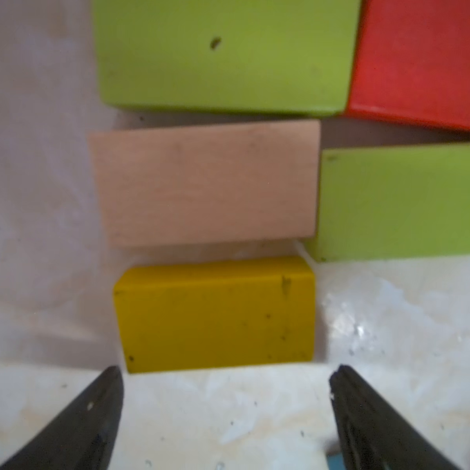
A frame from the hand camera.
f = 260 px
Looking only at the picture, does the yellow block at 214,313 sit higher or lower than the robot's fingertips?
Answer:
higher
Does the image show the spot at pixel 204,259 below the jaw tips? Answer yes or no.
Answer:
no
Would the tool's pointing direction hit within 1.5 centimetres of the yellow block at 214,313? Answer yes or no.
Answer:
no
